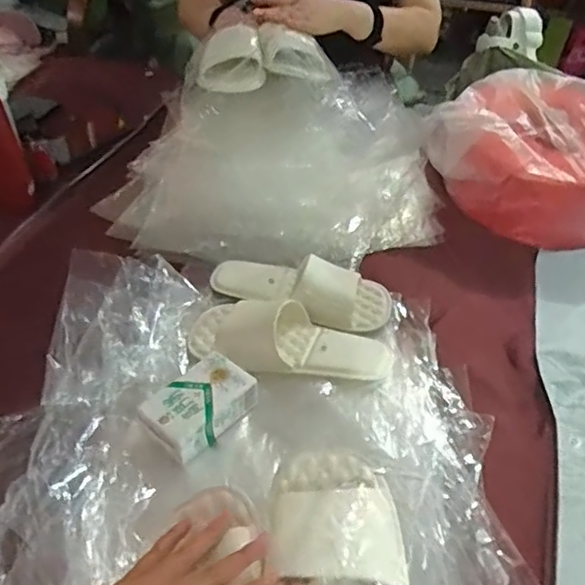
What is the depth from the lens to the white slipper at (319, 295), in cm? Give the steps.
Edges: (217, 265), (389, 319)
Physical size across the view: about 23.0 cm
Size in pixels = sqrt((389 - 217)^2 + (319 - 265)^2) = 180 px
Focal length: about 590 px
Distance from the camera = focal length * physical size / size in pixels = 590 * 23.0 / 180 = 75.4 cm
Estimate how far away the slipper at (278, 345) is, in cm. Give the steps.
Edges: (189, 332), (389, 347)
Physical size across the view: about 23.2 cm
Size in pixels = sqrt((389 - 189)^2 + (347 - 332)^2) = 201 px
Distance from the camera = focal length * physical size / size in pixels = 590 * 23.2 / 201 = 68.1 cm
